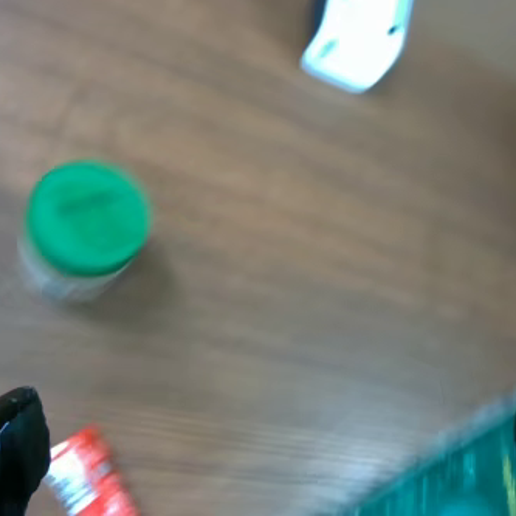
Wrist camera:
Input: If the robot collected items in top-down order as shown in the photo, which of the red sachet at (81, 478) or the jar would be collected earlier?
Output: The jar
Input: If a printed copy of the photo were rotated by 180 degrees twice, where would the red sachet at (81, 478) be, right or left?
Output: Left
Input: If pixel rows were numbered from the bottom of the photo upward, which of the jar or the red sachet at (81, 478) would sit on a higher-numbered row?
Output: The jar
